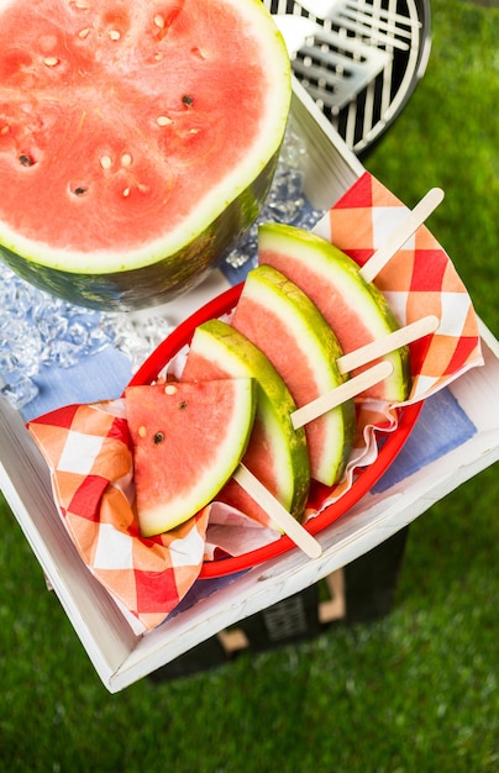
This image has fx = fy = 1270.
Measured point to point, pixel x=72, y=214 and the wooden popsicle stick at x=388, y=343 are 7.8 inches apart.
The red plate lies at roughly 30.7 inches from the camera.
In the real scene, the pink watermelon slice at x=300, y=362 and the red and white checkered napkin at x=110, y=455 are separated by 5.0 inches, point to point.
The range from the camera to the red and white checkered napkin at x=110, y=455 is 29.6 inches.
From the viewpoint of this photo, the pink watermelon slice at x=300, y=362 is 29.8 inches away.
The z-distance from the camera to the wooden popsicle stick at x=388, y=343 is 29.3 inches.
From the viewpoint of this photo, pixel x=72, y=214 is 28.4 inches away.
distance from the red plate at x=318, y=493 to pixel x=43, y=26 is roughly 12.7 inches
